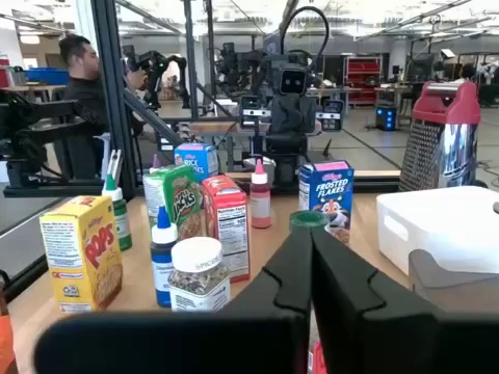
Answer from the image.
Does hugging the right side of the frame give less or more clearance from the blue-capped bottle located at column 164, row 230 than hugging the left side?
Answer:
more
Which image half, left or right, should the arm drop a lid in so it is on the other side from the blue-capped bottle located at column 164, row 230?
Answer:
right
